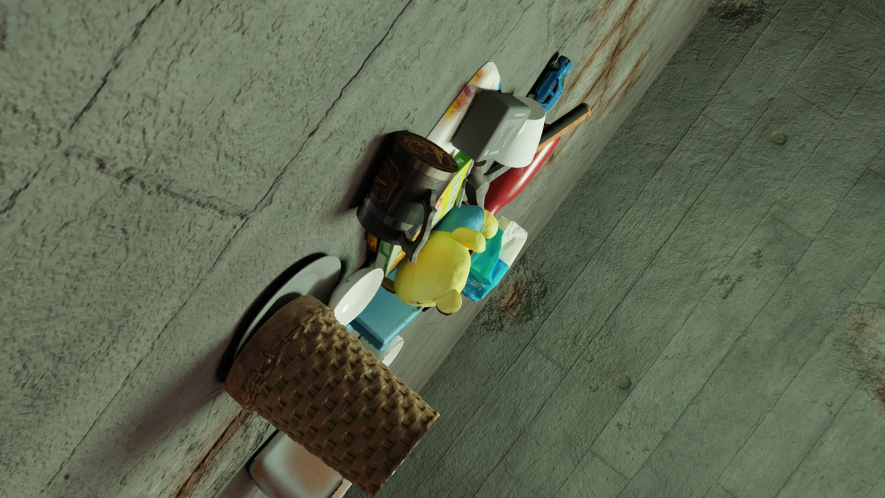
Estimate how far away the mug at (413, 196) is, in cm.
71.9
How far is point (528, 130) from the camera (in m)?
0.99
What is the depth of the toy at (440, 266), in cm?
98.3
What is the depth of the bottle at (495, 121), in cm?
89.2
